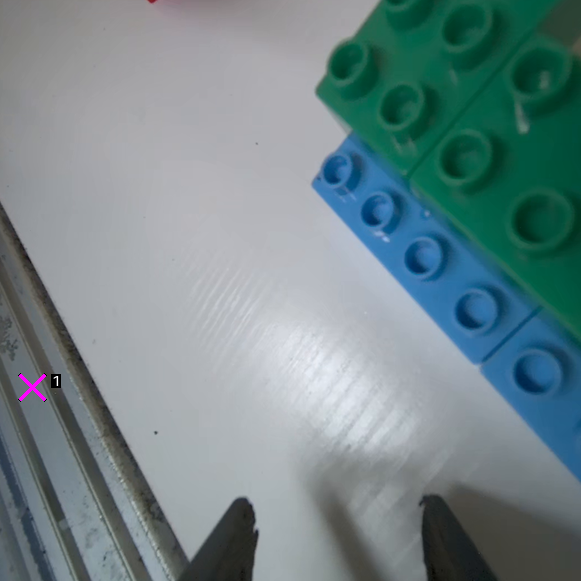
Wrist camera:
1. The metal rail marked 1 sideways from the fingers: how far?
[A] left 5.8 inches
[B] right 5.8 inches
A
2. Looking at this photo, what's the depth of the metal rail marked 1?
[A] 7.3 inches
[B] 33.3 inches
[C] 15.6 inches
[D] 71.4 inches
A
